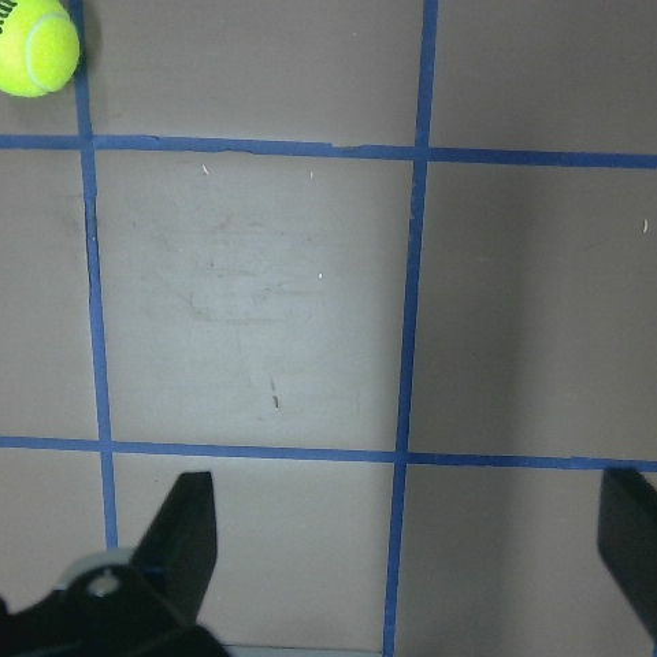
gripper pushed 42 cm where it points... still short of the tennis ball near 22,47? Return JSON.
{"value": false}
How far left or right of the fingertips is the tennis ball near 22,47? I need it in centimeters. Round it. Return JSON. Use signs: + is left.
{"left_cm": 22}
